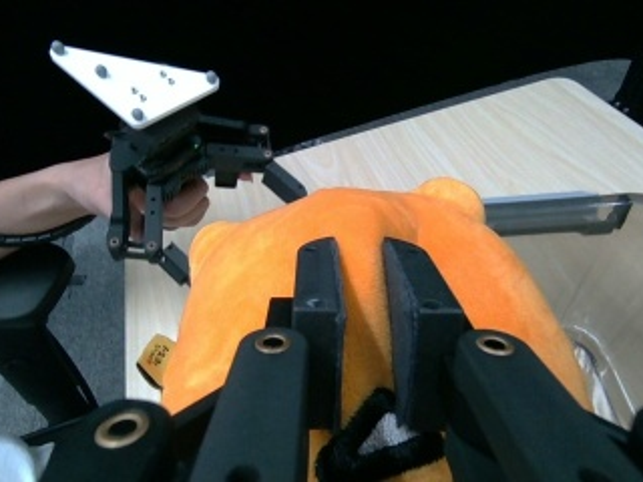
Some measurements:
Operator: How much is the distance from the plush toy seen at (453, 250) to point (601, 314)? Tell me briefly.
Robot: Somewhere around 0.310 m.
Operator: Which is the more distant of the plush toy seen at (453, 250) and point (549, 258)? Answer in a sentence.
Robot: Point (549, 258) is farther.
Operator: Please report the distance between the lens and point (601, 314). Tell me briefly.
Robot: 0.343 m from the camera.
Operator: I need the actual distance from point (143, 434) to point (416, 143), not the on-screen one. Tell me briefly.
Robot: approx 0.523 m
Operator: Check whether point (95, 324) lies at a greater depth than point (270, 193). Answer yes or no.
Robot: yes
